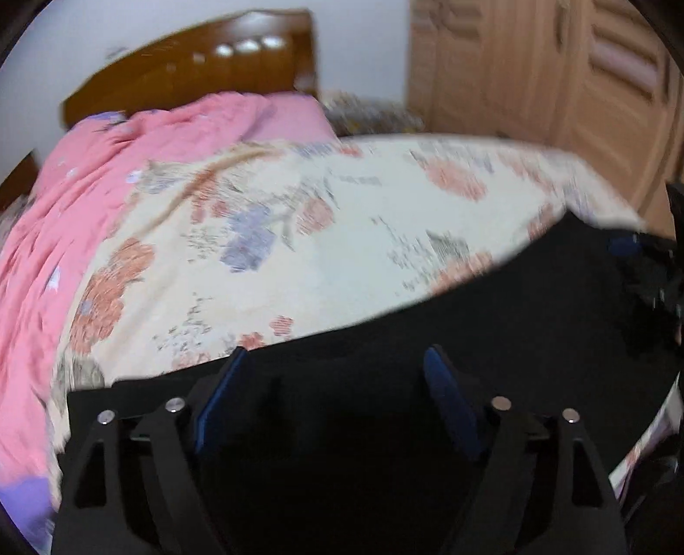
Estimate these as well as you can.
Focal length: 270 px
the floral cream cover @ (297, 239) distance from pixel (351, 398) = 17.7 centimeters
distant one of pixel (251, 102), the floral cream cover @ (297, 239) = pixel (251, 102)
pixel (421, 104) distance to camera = 135.0 centimeters
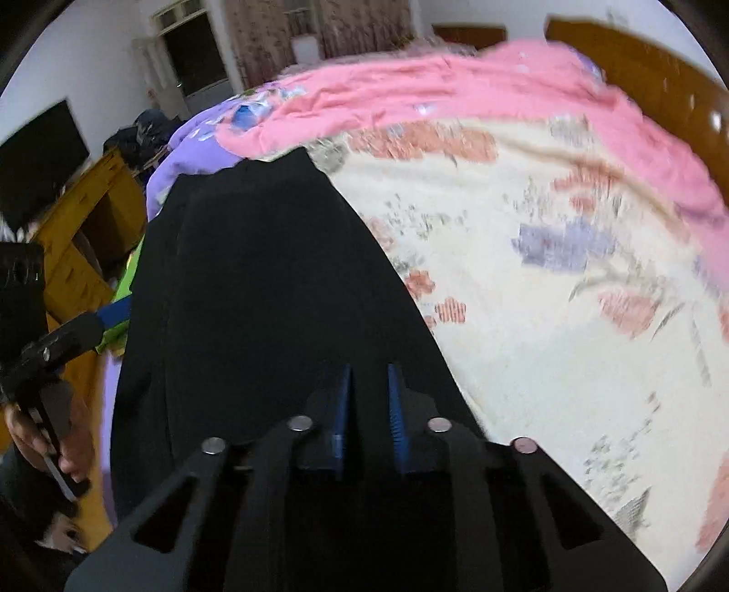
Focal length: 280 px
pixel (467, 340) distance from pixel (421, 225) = 10.7 centimeters
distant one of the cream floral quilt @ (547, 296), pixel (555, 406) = the cream floral quilt @ (547, 296)
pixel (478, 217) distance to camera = 22.6 centimeters
